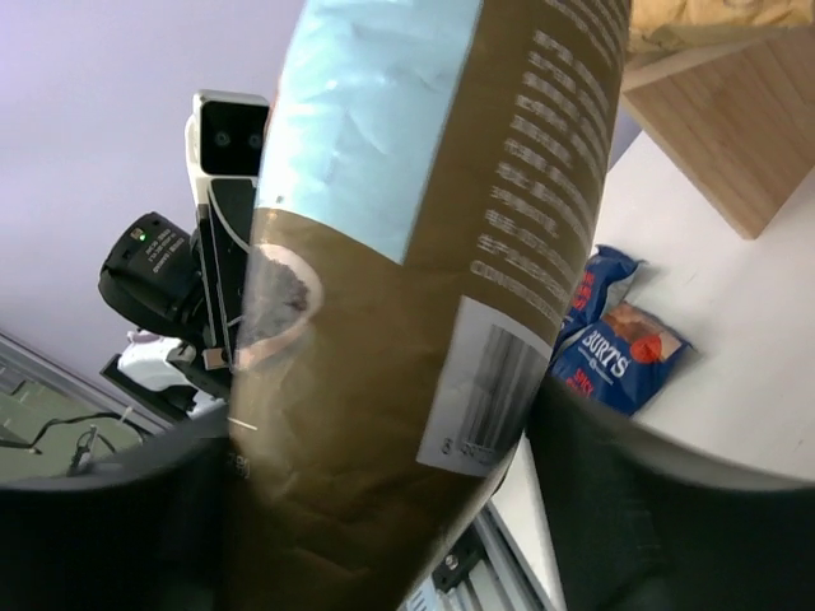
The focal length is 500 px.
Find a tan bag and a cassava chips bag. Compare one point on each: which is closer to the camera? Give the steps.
Tan bag: at (664, 24), depth ≈ 29.3 cm
Cassava chips bag: at (437, 152), depth ≈ 8.9 cm
Depths: 8.9 < 29.3
Answer: cassava chips bag
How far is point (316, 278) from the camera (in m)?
0.090
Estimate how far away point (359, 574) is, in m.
0.092
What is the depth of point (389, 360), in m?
0.088
